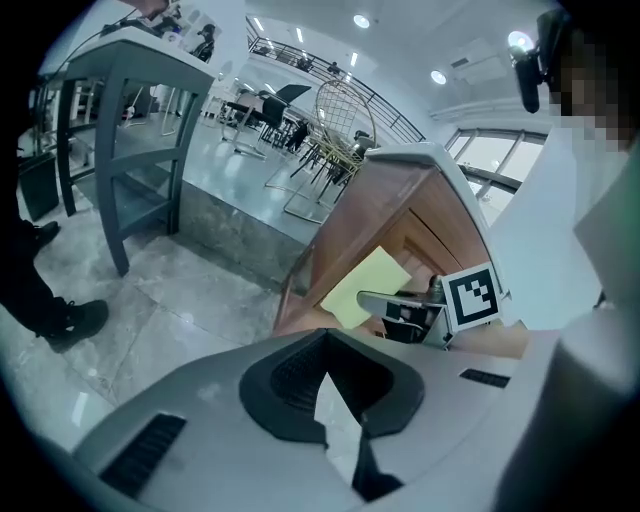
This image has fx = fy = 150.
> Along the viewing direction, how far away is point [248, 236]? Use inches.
25.8 inches
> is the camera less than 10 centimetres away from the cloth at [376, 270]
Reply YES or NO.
NO
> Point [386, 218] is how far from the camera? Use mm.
218 millimetres
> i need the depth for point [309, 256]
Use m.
0.542 metres
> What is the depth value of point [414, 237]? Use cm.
22.9 centimetres
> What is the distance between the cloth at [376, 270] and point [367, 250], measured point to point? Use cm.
3.8 centimetres
